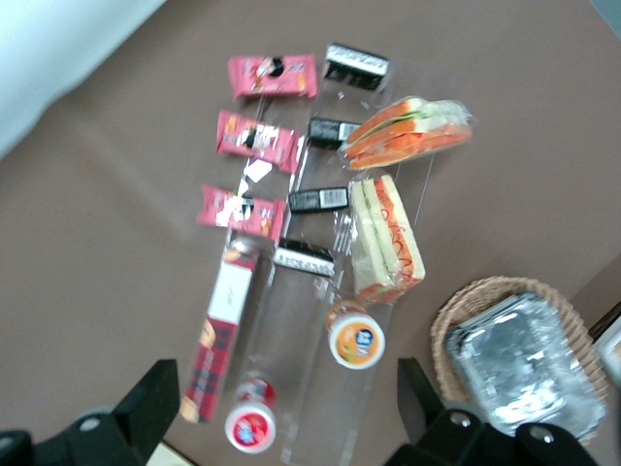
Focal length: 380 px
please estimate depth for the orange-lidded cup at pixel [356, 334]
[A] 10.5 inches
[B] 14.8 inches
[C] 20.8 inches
B
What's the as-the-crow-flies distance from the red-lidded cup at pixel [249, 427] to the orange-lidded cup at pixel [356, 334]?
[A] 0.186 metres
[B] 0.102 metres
A
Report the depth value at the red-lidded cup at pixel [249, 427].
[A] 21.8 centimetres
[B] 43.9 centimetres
B
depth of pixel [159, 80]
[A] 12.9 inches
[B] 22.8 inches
B
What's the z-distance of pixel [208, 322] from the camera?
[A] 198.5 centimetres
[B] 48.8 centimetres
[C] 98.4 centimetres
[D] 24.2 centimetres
B
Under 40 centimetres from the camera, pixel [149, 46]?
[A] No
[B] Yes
A
